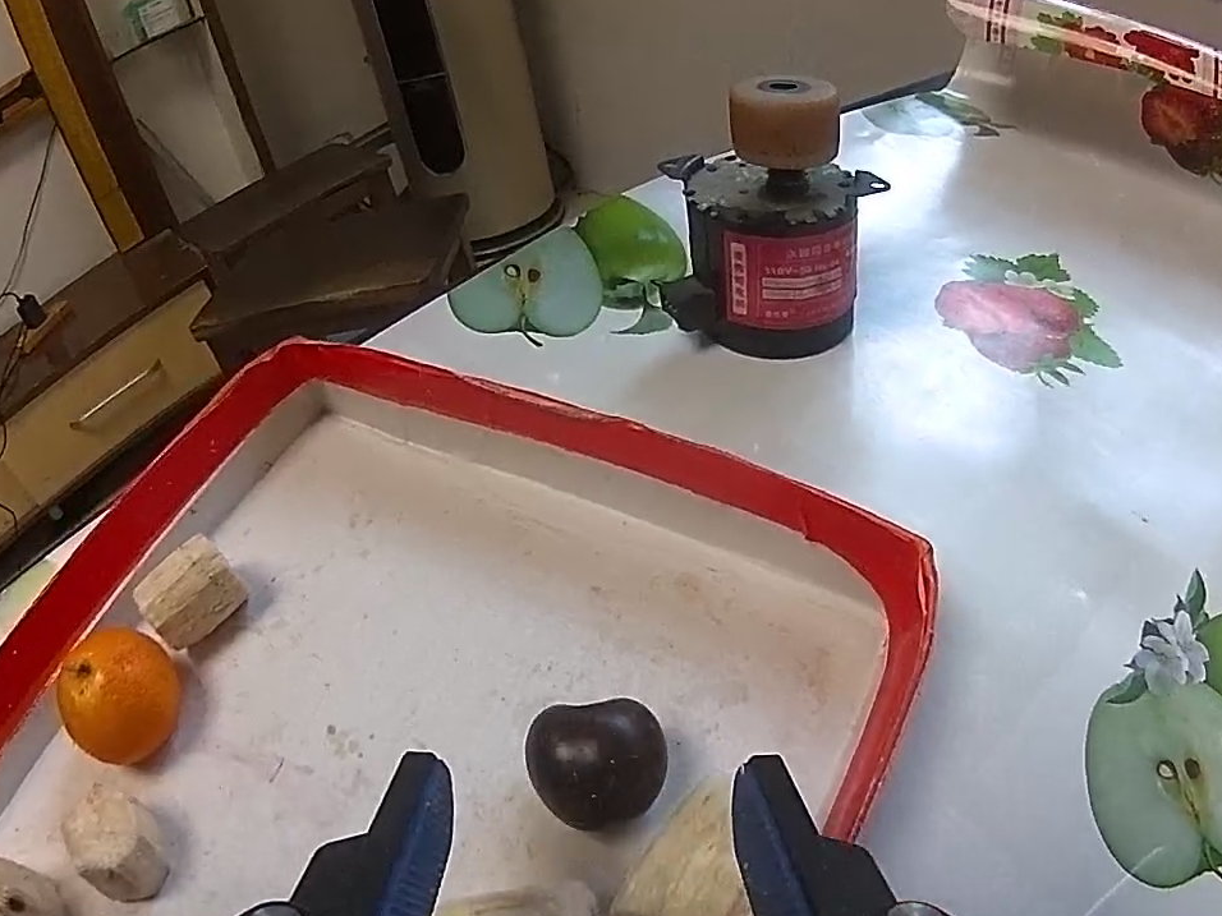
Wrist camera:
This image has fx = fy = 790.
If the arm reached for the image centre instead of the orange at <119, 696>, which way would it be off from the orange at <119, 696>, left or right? Right
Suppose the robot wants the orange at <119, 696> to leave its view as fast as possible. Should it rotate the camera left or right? Right
